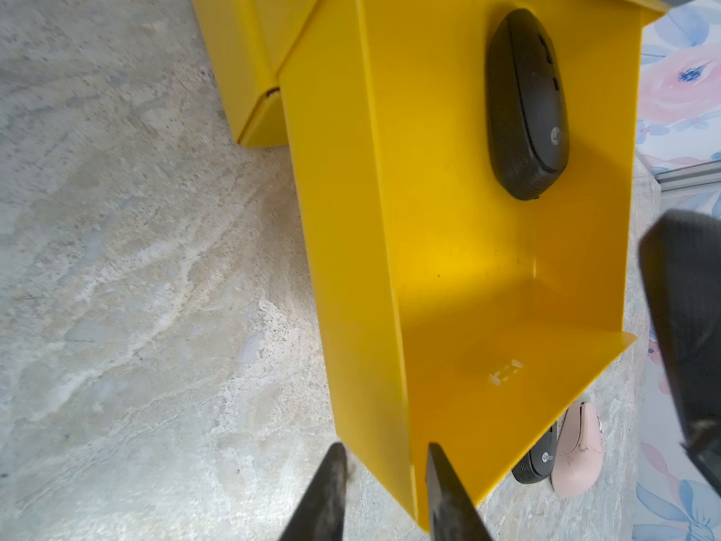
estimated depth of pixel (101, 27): 16.1 cm
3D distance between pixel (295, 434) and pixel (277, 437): 1.1 cm
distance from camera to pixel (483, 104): 18.5 cm
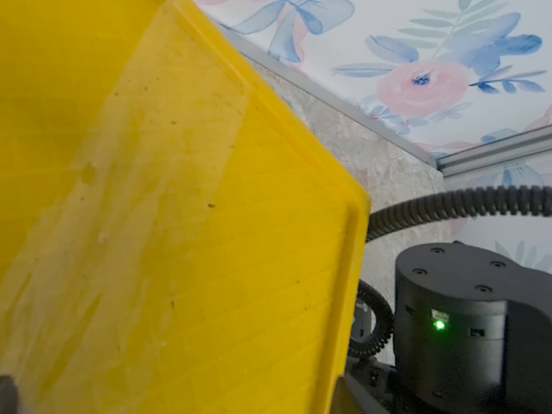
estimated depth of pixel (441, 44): 61.8 cm
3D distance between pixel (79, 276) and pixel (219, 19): 48.6 cm
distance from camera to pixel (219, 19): 53.4 cm
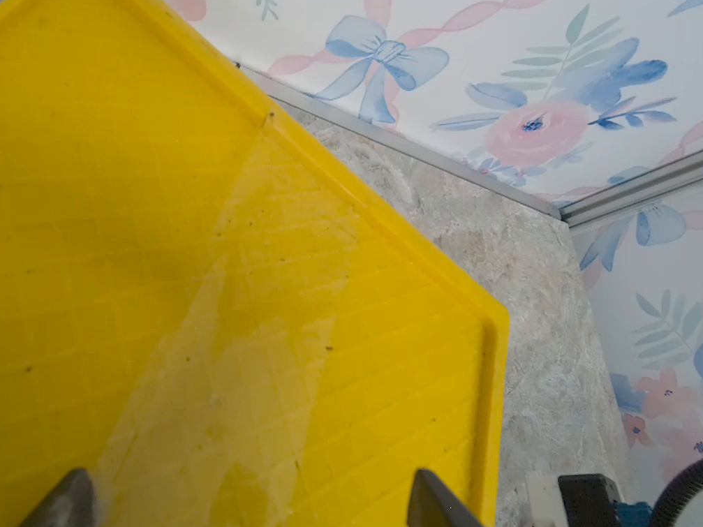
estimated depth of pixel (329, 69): 51.7 cm
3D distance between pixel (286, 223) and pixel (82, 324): 6.8 cm
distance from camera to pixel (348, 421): 14.6 cm
